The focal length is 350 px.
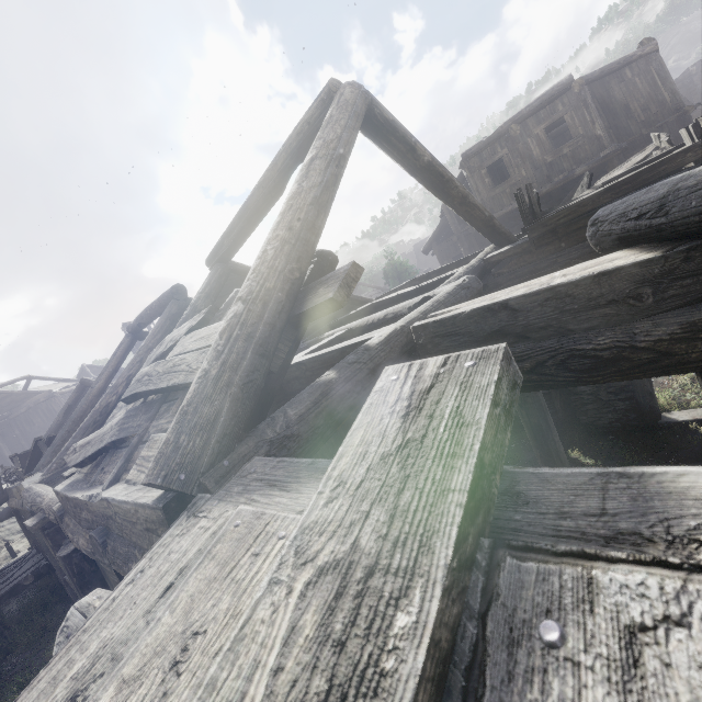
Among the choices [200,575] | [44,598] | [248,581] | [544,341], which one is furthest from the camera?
[44,598]

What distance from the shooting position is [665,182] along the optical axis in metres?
2.32

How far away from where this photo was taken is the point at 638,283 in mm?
2309

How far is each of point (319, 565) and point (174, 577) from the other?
79 cm

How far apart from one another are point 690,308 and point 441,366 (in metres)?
2.16

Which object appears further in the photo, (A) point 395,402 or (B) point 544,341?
(B) point 544,341

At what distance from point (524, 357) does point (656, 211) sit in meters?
1.25

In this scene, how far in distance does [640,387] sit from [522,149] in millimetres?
10630

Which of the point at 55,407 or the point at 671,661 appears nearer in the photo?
the point at 671,661

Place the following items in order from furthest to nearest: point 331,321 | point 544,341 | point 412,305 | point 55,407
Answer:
point 55,407
point 331,321
point 412,305
point 544,341

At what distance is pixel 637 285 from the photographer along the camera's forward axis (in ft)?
7.60

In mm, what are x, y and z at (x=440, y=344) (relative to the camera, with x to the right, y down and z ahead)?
(844, -57, 3314)

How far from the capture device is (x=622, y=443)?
8680 millimetres

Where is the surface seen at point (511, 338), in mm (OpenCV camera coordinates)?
(1335, -105, 2916)

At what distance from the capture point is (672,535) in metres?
0.63

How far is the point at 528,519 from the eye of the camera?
0.81 metres

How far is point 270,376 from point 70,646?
1754 mm

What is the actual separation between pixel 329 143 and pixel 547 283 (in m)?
2.64

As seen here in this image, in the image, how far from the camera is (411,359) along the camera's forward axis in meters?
3.63

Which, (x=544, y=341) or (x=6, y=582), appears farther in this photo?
(x=6, y=582)

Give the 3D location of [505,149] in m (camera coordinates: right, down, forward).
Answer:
(6.34, -8.27, 14.43)

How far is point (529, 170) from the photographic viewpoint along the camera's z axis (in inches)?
561

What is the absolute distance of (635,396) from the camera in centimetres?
862
